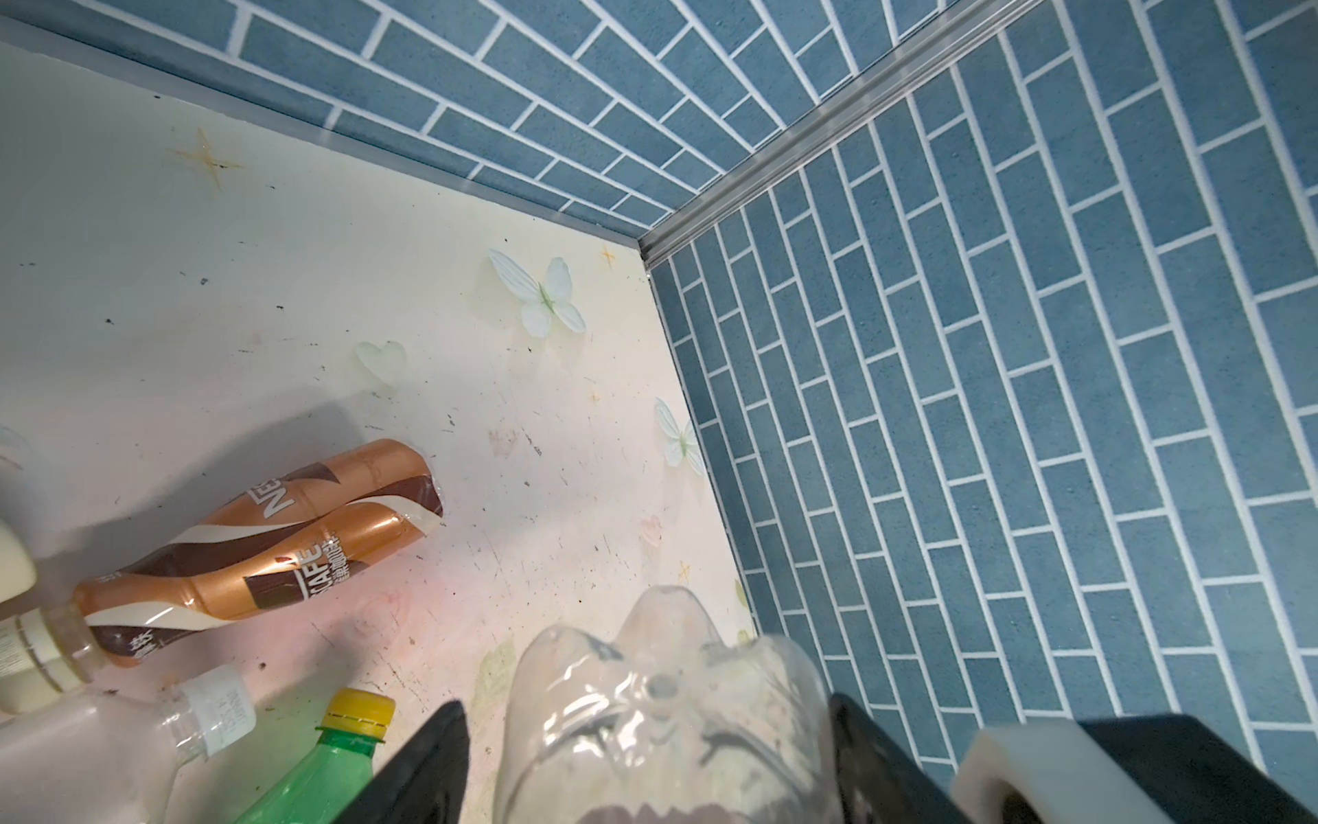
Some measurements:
For a narrow frame that holds only half the photo, left or right, which half should go in so the green bottle near [327, 779] is included?
left
Reading the image line by line, starting at the top like a page of text, which of the white cap near [217, 696] or the brown bottle near [322, 522] comes later?
the white cap
If this photo were flipped upside down, would the green bottle near [327, 779] appear below the brown bottle near [322, 522]?
no
Which side of the brown bottle near [322, 522] do I nudge, right or left, so it ends up farther from the middle of the image?
right
